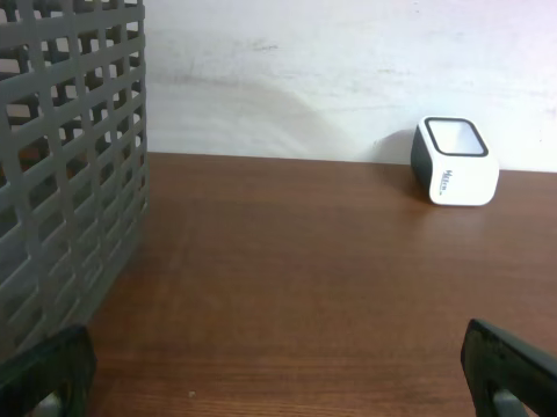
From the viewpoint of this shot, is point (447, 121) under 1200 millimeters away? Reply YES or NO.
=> YES
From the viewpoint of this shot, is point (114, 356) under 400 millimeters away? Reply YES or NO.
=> YES
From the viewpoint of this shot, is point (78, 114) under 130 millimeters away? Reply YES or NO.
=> NO
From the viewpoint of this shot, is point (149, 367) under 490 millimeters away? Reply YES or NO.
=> YES
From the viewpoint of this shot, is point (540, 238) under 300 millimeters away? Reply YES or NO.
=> NO
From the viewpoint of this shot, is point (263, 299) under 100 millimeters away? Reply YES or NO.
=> NO
